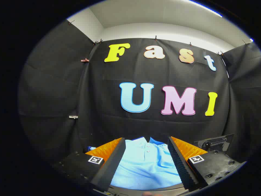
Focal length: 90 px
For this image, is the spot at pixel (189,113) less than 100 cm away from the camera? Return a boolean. true
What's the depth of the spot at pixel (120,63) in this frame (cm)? 90.4 cm
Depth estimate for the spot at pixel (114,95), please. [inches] 34.9 in
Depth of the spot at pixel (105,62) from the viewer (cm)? 93.8 cm
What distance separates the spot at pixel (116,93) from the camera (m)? 0.884 m
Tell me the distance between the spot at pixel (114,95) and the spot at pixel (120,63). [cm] 40.2 cm
